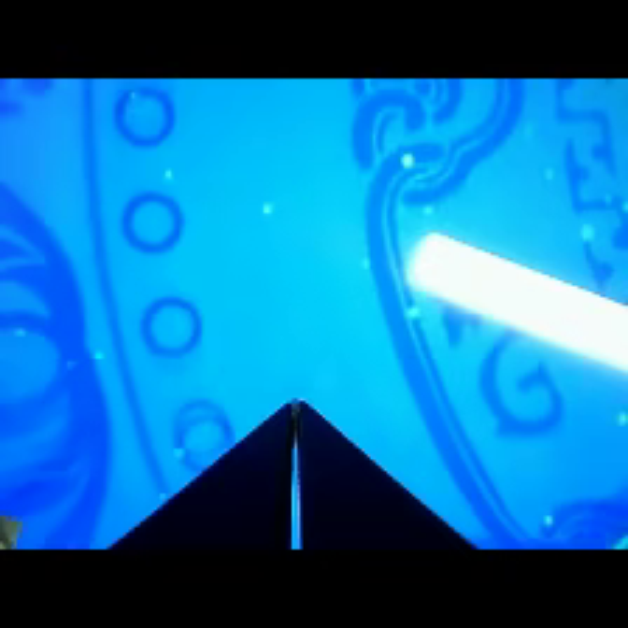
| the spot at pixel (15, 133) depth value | 41.2cm |
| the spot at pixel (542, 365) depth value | 42.5cm |
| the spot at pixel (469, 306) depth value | 42.4cm |
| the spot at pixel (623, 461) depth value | 42.5cm |
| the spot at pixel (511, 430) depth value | 42.3cm |
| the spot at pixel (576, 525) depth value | 42.4cm |
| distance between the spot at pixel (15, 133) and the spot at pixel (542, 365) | 35.8cm |
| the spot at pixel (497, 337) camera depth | 42.4cm |
